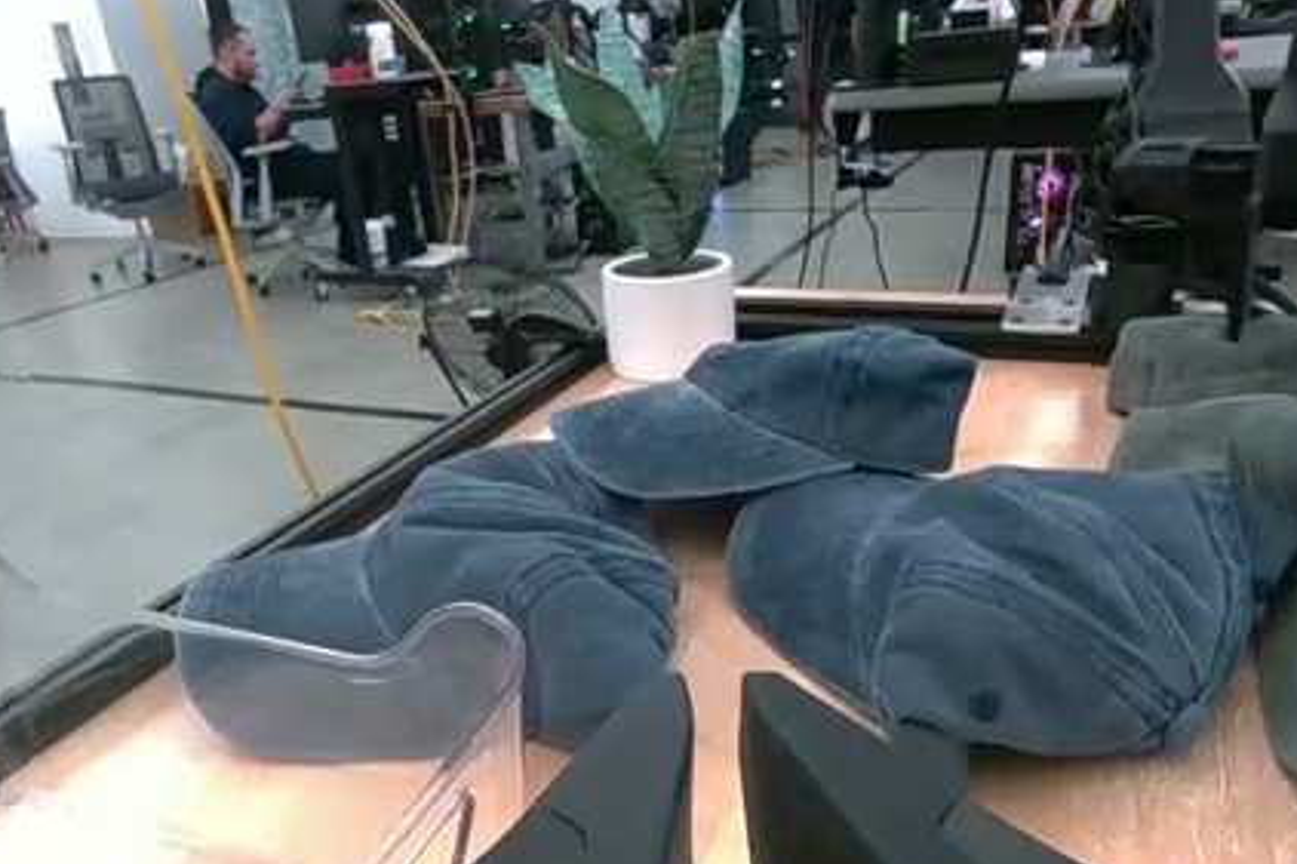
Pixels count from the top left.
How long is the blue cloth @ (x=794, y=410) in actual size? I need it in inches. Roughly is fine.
Roughly 7 in.
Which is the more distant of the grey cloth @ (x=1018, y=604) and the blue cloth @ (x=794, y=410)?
The blue cloth, by depth.
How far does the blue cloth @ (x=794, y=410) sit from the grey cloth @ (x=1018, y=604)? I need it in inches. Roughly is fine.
Estimated: 7 in.
